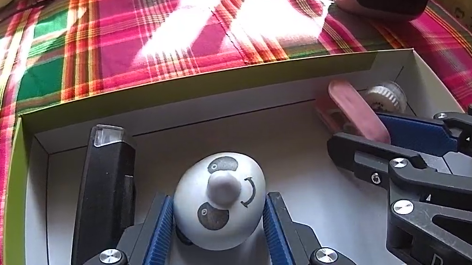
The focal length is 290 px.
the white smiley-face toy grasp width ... 37 millimeters
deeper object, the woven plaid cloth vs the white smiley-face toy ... The woven plaid cloth
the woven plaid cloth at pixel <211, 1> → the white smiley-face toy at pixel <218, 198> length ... 195 millimeters
